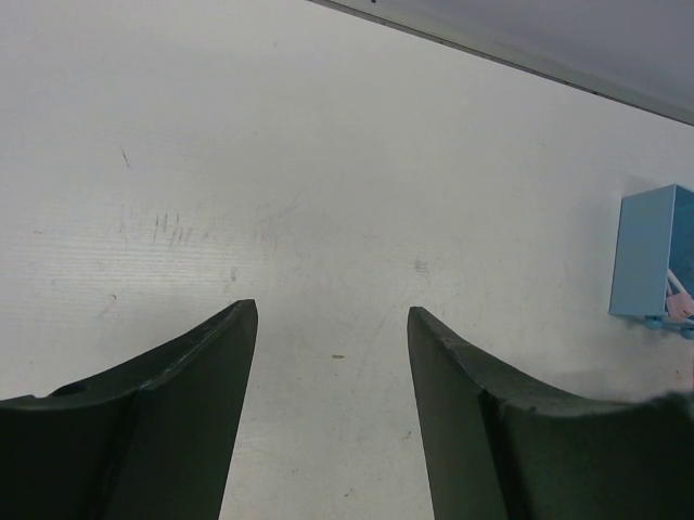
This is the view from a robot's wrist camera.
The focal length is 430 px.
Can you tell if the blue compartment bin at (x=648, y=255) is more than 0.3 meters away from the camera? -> yes
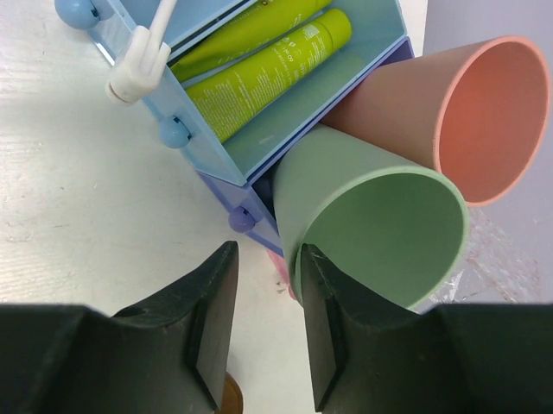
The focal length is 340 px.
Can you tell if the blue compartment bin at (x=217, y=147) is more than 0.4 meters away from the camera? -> no
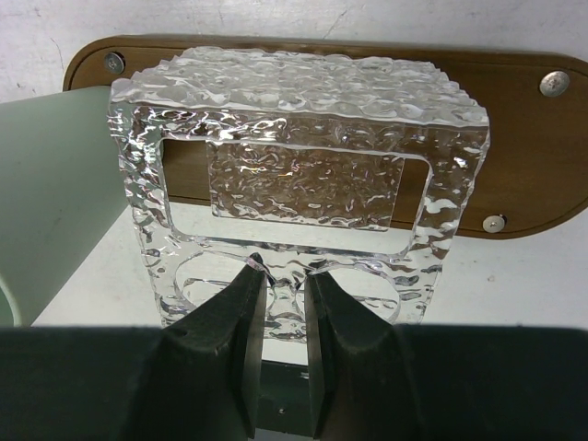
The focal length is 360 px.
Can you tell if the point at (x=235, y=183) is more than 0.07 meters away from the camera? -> yes
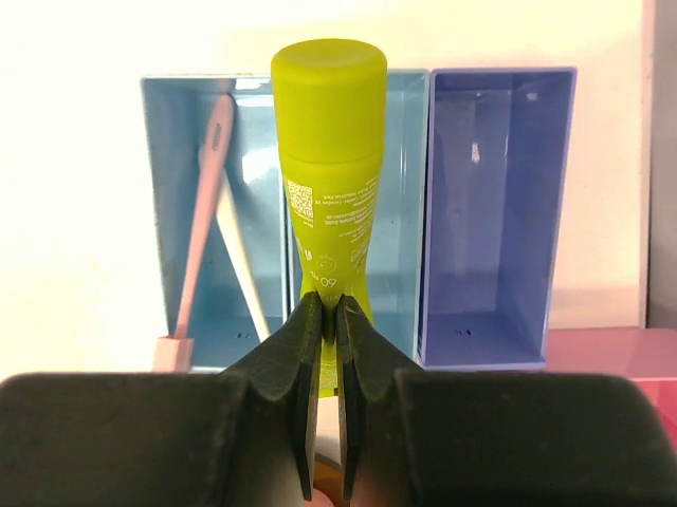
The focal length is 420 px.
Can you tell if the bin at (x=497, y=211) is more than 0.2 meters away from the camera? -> yes
